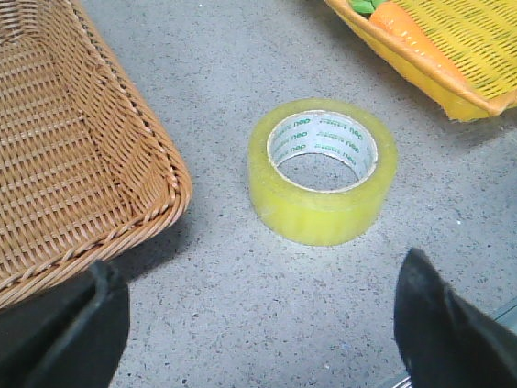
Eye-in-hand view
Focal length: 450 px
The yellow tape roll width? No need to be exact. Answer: 11 centimeters.
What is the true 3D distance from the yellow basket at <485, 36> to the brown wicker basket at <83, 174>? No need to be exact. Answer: 42 centimeters.
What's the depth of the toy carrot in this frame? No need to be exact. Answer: 43 centimeters.
